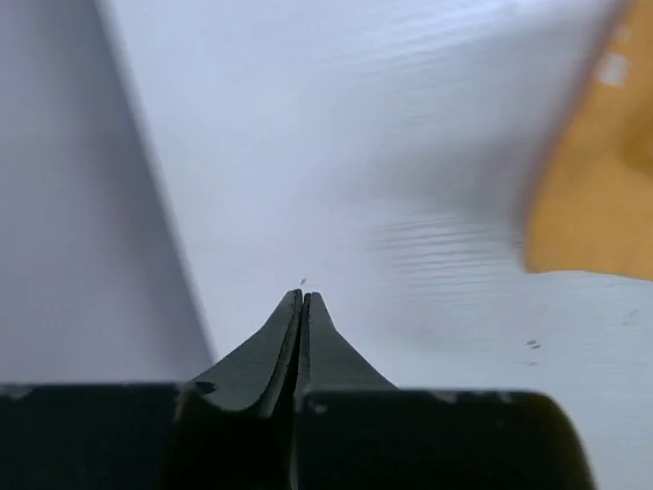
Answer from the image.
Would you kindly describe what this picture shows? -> A dark two-fingered gripper with its tips together points over a pale surface, with part of an orange item at the right edge and a greyish area on the left.
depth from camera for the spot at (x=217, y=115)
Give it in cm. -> 23.6 centimeters.
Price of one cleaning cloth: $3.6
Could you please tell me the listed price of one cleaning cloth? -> $3.6
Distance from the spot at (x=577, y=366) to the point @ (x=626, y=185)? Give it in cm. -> 8.8 centimeters.
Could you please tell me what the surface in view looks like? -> It is a smooth, whitish surface with a few small dark specks on it.
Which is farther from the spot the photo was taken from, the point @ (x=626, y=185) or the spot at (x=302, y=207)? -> The spot at (x=302, y=207).
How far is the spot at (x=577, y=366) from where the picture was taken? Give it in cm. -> 21.4 centimeters.
